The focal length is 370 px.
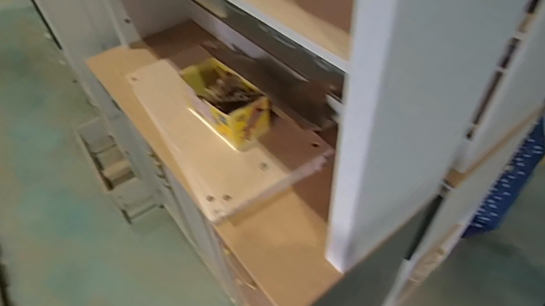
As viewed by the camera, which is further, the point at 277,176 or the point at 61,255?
the point at 61,255

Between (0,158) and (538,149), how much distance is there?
2.77 m

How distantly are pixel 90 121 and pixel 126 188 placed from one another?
564 millimetres

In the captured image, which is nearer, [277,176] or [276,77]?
[277,176]

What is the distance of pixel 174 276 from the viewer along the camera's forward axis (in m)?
1.60

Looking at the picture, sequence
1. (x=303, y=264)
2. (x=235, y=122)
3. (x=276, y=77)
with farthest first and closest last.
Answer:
(x=276, y=77), (x=235, y=122), (x=303, y=264)

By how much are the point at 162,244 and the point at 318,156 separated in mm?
1118

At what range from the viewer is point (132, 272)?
1640 mm

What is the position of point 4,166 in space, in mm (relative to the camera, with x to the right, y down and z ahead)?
(-1588, 82, 2175)

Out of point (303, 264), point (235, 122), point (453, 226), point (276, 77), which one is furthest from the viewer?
point (453, 226)

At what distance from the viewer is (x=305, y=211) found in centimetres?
75.7

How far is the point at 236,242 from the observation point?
2.346 ft

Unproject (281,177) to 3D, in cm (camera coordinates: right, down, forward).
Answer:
(1.8, 5.0, 75.3)

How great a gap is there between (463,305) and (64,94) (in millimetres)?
2523

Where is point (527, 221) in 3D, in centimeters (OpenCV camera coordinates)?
(119.8, 32.0, 172.4)

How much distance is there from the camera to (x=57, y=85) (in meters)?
2.53

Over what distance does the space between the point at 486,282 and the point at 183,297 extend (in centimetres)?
128.9

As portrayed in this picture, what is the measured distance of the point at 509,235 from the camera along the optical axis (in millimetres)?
1691

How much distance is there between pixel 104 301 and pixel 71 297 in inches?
6.52

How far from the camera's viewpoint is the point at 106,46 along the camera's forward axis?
47.94 inches

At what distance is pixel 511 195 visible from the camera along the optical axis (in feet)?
4.54

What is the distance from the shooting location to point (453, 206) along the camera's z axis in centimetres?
141.2

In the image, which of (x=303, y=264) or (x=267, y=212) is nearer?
(x=303, y=264)
